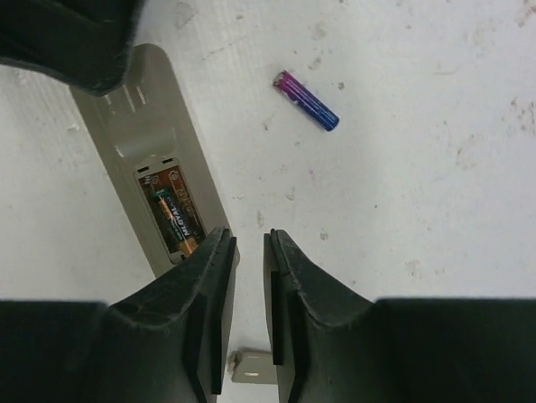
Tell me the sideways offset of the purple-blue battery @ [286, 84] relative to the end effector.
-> 1.9 cm to the right
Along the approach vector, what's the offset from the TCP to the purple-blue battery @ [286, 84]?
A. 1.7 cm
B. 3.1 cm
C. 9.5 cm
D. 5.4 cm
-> C.
